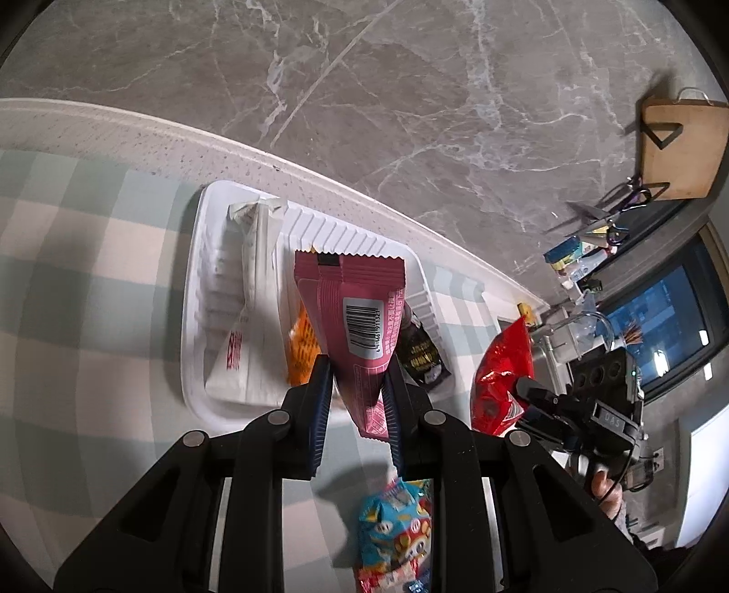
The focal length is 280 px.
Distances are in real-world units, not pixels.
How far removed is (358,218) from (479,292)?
0.451m

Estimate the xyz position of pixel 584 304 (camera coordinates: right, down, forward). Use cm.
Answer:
(132.0, 1.7, 120.8)

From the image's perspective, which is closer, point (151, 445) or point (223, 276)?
point (151, 445)

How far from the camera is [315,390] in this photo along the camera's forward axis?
0.092 metres

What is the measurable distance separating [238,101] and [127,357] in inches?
9.13

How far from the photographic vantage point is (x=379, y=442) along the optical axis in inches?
10.70

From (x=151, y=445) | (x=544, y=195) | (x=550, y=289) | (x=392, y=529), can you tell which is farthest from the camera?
(x=550, y=289)

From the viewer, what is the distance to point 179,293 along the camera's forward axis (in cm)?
20.5

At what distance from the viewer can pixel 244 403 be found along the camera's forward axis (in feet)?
0.609

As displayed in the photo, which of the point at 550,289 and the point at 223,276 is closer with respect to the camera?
the point at 223,276

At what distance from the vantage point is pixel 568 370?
61.19 inches

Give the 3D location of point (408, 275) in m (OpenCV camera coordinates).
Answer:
(0.084, -0.040, 0.419)

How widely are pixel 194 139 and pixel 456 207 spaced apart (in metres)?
0.372

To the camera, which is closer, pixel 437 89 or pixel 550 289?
pixel 437 89

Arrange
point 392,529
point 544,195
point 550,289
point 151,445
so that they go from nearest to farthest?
point 151,445 → point 392,529 → point 544,195 → point 550,289

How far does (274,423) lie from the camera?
7.5 centimetres

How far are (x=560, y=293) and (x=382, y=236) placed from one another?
132.5 cm

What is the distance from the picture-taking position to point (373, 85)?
7.91 inches

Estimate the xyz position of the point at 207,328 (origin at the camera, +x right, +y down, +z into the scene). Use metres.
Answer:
(-0.118, 0.021, 0.207)

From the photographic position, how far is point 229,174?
0.827 feet

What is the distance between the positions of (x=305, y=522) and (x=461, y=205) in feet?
1.491

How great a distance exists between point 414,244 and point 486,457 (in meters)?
0.408

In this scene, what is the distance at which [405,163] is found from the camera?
30.8cm
